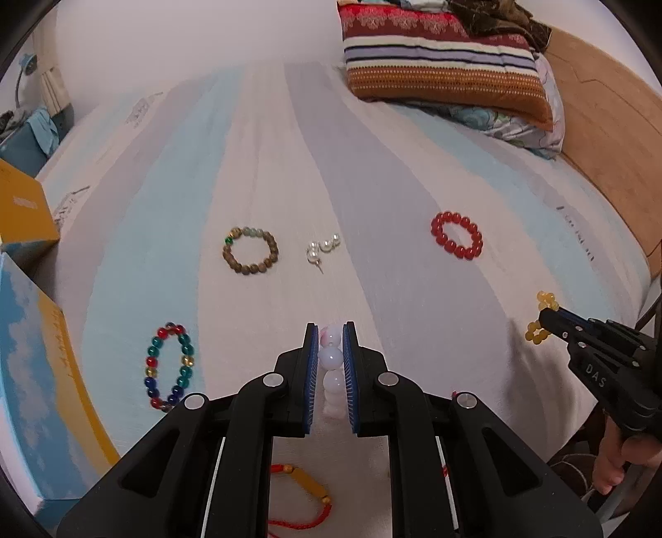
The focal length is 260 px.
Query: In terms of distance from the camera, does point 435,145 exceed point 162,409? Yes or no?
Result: yes
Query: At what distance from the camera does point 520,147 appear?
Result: about 57.2cm
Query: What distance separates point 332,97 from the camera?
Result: about 61.2cm
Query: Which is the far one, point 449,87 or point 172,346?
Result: point 449,87
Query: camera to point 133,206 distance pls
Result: about 28.9cm
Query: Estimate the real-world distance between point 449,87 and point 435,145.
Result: about 27.8cm
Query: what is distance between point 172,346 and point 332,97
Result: about 72.9cm
